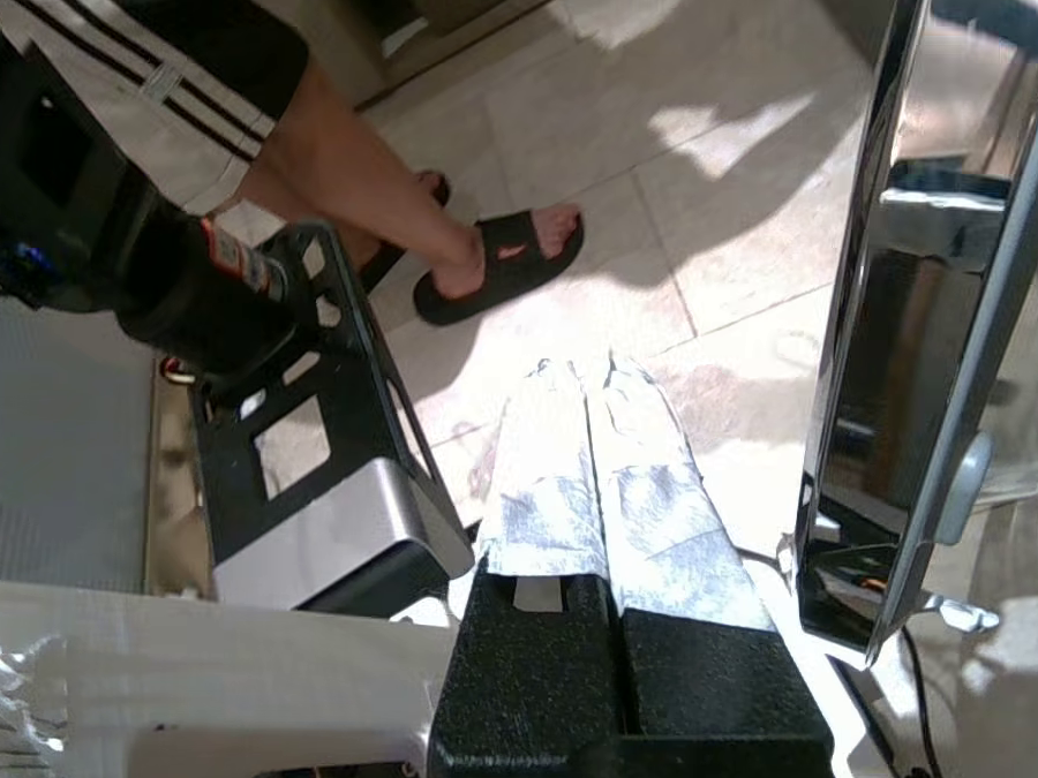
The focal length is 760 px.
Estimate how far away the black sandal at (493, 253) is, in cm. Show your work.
Actual span: about 14.5 cm
Edge pixels: (479, 221), (513, 298)
Span in the image = sqrt((513 - 479)^2 + (298 - 221)^2) = 84 px
Distance = focal length * actual span / span in the image = 760 * 14.5 / 84 = 131.2 cm
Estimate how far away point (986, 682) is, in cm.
81.4
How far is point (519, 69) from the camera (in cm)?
166.7
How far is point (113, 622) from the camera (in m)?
0.244
